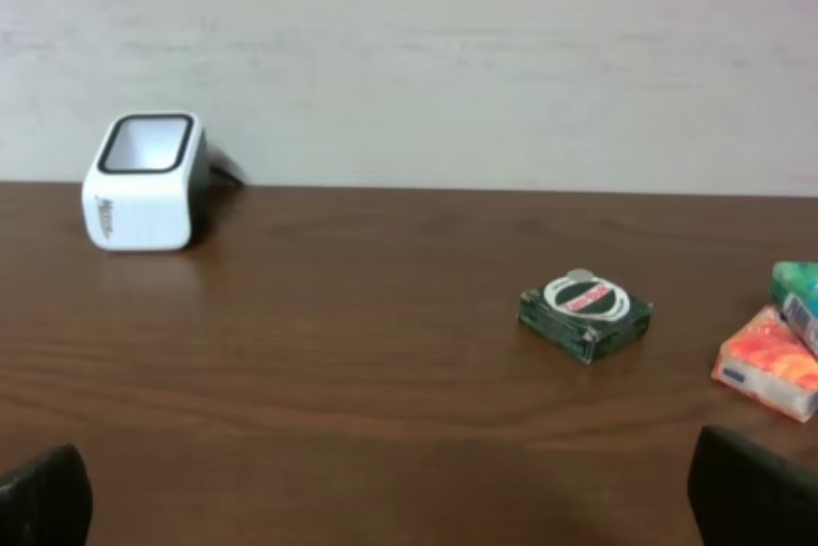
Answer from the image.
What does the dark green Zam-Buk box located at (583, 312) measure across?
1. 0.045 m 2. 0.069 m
2
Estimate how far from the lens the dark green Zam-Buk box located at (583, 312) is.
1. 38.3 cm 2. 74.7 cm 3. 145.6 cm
1
